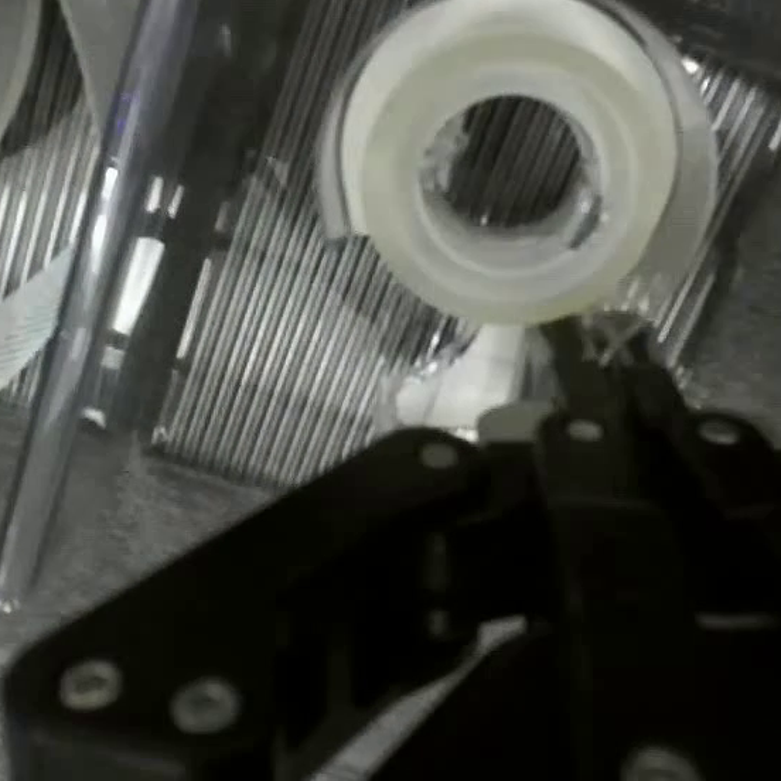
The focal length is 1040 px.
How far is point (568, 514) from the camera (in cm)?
10.2
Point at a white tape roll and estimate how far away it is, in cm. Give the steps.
Pixel: (412, 145)
Opposite edges: (317, 201), (705, 102)
Apparent size = √((705 - 317)² + (201 - 102)²) = 400 px
Actual size ≈ 6.5 cm
Distance from the camera = focal length · actual size / apparent size = 1040 · 6.5 / 400 = 16.9 cm
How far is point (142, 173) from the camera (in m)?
0.155
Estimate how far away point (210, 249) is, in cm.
18.9
